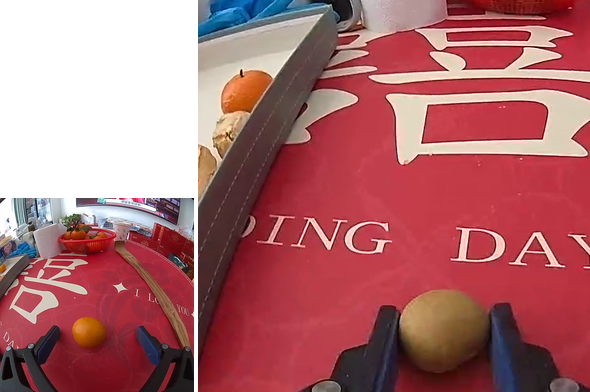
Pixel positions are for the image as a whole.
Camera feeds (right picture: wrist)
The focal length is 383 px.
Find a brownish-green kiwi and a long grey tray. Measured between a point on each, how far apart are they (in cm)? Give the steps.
Brownish-green kiwi: pixel (443, 330), depth ≈ 10.4 cm
Long grey tray: pixel (247, 171), depth ≈ 16.3 cm
Offset across the image ≈ 10.7 cm
Depth offset = 16.3 − 10.4 = 5.9 cm
Straight-line distance = √(offset across the image² + depth offset²) = √(10.7² + 5.9²) = 12.2 cm
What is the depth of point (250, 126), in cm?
16.2
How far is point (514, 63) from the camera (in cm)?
24.9
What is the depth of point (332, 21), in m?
0.26
